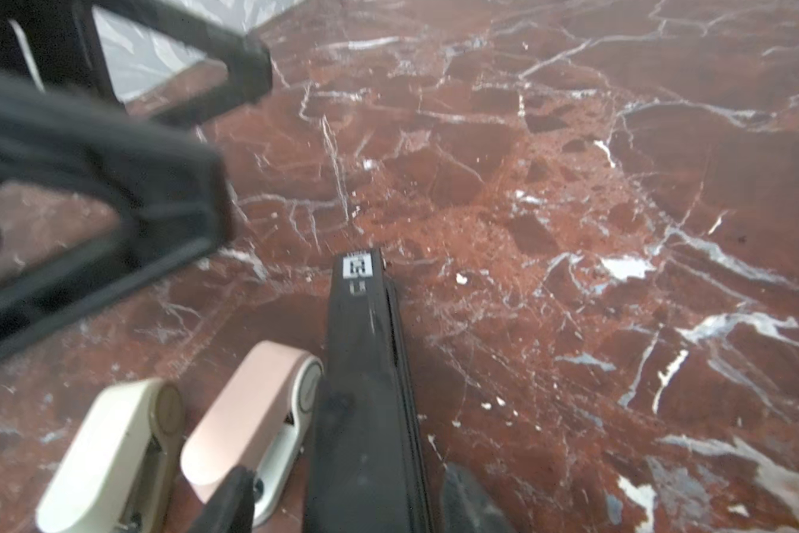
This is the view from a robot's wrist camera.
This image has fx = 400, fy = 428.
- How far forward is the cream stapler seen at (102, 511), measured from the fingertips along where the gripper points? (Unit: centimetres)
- Around 2.7cm forward.
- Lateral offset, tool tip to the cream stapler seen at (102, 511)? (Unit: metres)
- Roughly 0.083m left for the cream stapler seen at (102, 511).
